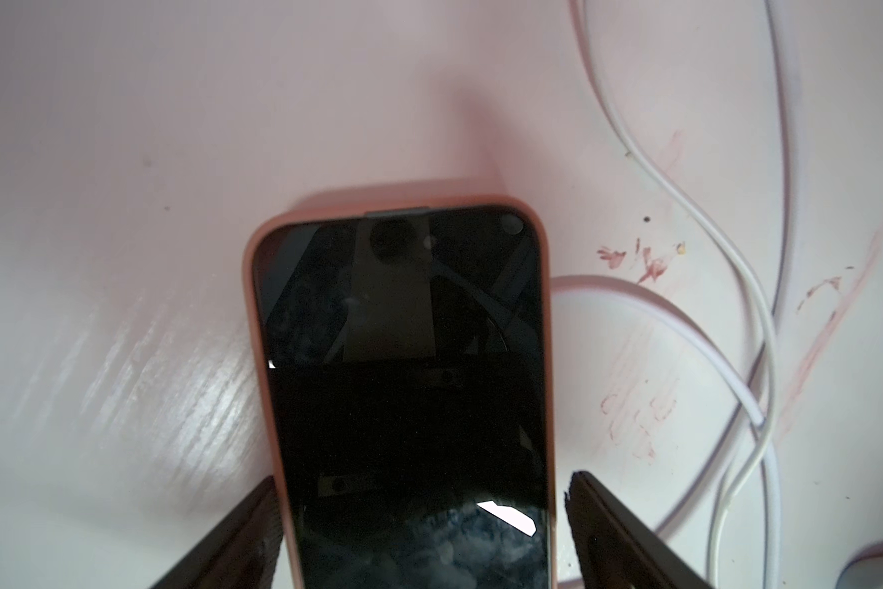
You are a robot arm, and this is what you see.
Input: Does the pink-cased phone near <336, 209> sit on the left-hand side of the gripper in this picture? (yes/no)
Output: yes
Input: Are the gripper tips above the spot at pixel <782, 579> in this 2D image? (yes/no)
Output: yes
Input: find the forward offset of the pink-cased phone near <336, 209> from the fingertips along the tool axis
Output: 2.7 centimetres
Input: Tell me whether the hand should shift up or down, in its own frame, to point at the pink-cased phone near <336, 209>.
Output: up
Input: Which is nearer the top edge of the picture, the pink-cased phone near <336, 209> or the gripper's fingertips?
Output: the pink-cased phone near <336, 209>
